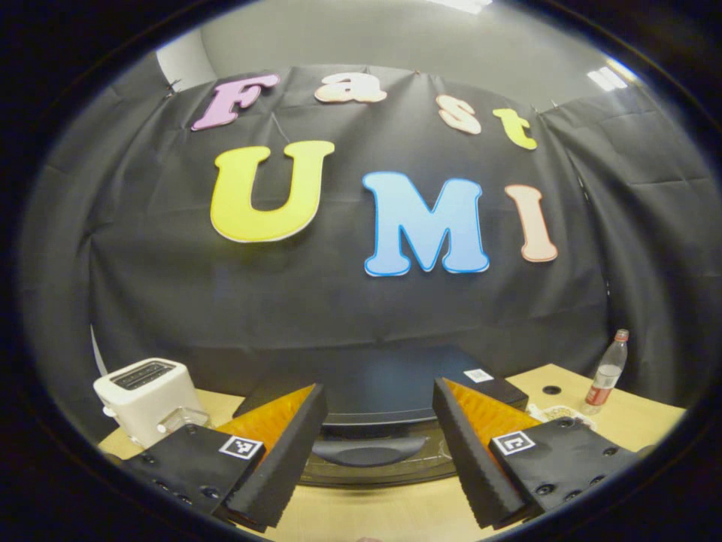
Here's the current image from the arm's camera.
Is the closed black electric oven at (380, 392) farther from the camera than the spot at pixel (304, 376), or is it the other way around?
the spot at pixel (304, 376)
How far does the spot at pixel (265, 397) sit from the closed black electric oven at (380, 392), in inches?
6.1 in
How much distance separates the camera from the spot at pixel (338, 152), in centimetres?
62.0 cm
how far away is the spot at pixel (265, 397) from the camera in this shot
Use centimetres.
25.9 cm
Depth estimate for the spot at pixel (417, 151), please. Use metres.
0.656 m
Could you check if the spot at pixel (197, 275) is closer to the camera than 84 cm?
yes
